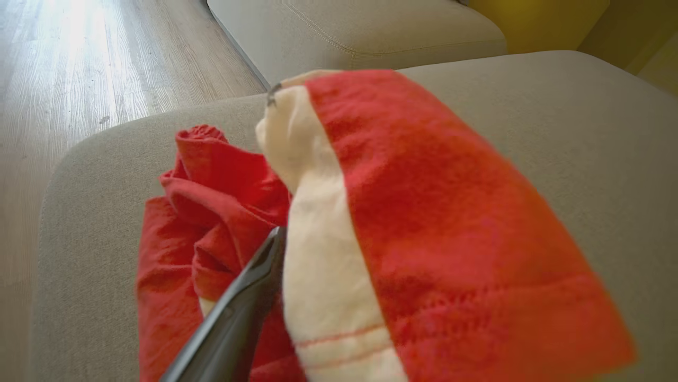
Looking through the camera, pixel column 426, row 17 is about 55.5 cm away.
Depth-wise, of pixel column 479, row 49 and pixel column 623, row 239, the nearer is pixel column 623, row 239.
In camera coordinates, the seat located at column 582, row 132 has a depth of 32.9 cm.
The distance from the camera to pixel column 359, row 63 is 48.9 cm.
Measured in 3D, the distance from pixel column 623, row 239 to pixel column 573, row 32 is 75.8 cm.
From the lens, pixel column 444, row 84 is about 38.7 cm away.
Pixel column 80, row 322 appears at a camera distance of 16.3 cm.
In camera coordinates, pixel column 573, row 32 has a depth of 67.9 cm.
